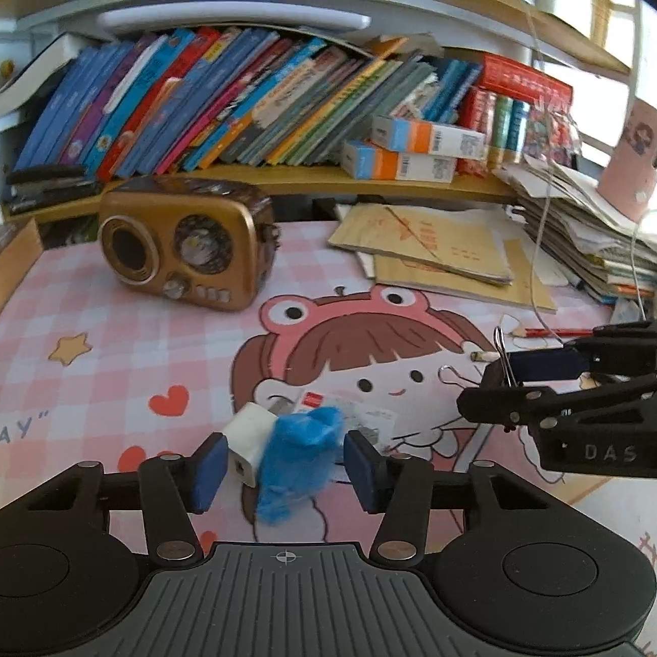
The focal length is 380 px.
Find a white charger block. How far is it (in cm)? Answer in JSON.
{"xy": [248, 441], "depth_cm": 17.2}
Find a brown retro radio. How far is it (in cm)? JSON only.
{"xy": [185, 242], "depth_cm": 24.8}
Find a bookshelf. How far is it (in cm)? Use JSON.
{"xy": [235, 101], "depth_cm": 38.0}
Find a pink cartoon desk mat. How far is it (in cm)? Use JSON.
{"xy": [94, 364], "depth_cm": 23.9}
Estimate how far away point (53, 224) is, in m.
0.384
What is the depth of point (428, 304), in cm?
30.0
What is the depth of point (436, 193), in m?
0.434
